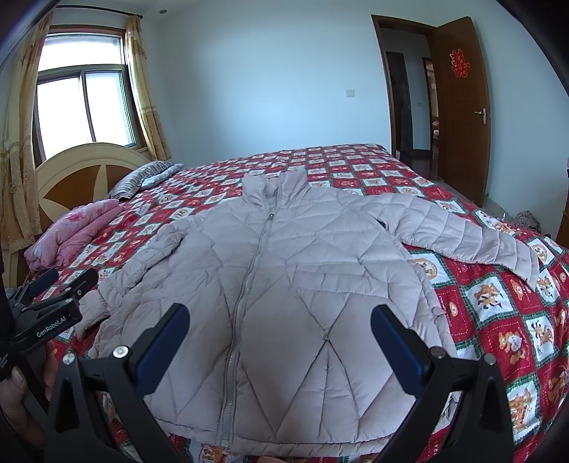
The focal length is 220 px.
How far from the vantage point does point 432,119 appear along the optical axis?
9.703ft

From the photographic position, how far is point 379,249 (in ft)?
1.074

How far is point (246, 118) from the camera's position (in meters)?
2.159

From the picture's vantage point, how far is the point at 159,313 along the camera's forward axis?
28.5 centimetres

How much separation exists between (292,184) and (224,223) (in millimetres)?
201

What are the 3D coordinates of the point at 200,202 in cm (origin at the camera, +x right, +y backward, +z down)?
(-29.9, -80.0, -15.6)

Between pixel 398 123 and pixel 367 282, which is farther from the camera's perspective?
pixel 398 123

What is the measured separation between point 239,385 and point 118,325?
0.241 meters

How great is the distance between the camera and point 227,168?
1248 millimetres

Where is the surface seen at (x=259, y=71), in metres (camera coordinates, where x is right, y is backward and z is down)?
(-0.199, -1.835, -1.876)

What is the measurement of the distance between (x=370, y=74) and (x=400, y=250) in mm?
2443

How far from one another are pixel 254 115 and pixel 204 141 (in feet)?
2.238

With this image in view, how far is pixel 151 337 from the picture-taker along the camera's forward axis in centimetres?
7.2

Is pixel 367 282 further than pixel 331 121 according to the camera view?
No

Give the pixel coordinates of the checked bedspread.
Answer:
[498, 303]

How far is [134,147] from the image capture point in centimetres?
170.1

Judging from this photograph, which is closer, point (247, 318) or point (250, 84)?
point (247, 318)

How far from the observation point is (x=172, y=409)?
0.172 m
